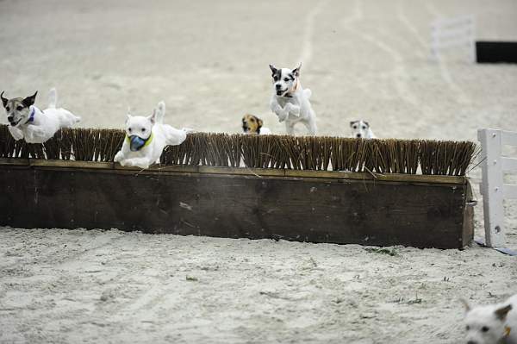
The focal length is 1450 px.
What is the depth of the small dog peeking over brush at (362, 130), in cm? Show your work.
Edges: (350, 121), (376, 137)
True size across the line of sight ~ 38.8 cm
Size in pixels = sqrt((376 - 350)**2 + (137 - 121)**2) = 31 px
Depth = focal length * true size / size in pixels = 1450 * 38.8 / 31 = 1814.8 cm
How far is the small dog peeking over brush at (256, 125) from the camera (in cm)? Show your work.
Edges: (241, 128), (270, 130)
True size across the line of sight ~ 34.0 cm
Size in pixels = sqrt((270 - 241)**2 + (130 - 128)**2) = 29 px
Depth = focal length * true size / size in pixels = 1450 * 34.0 / 29 = 1700.0 cm
